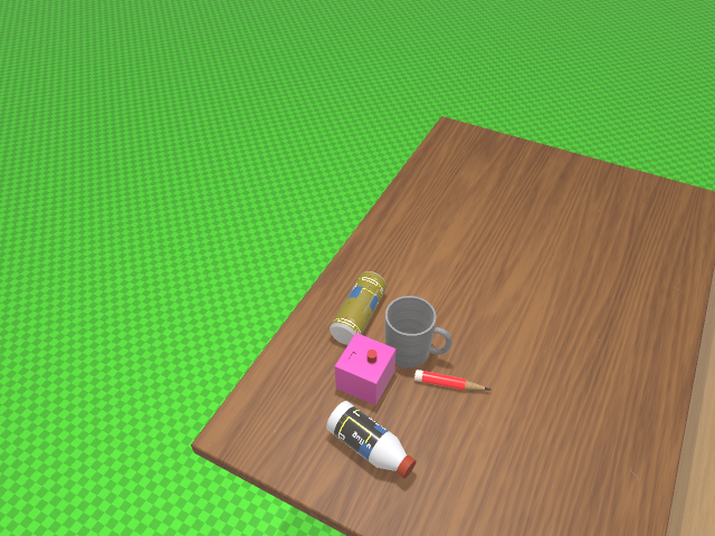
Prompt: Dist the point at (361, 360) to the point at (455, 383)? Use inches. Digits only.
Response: 6

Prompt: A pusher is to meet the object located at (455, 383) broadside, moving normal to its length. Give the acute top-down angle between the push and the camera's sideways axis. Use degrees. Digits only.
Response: 76

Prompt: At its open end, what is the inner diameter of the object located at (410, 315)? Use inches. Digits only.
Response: 3

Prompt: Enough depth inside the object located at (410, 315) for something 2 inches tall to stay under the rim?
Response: yes

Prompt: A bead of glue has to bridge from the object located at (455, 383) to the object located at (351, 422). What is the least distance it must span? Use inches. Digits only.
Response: 4

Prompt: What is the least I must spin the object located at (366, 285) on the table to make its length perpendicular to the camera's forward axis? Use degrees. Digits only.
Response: 67

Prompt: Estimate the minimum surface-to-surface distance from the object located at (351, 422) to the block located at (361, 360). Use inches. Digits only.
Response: 1

